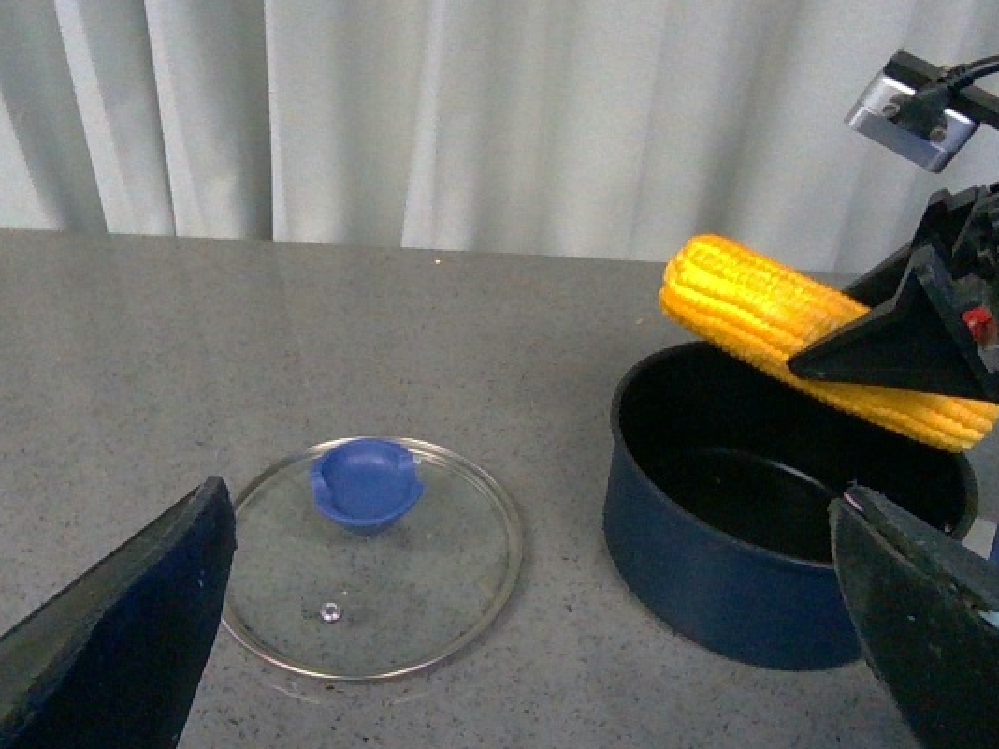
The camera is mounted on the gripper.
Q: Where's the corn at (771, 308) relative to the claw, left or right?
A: right
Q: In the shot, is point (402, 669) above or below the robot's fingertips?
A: below
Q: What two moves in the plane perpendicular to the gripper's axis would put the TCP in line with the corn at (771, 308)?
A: 0.127 m right and 0.074 m down
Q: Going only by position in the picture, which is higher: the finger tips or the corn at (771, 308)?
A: the corn at (771, 308)
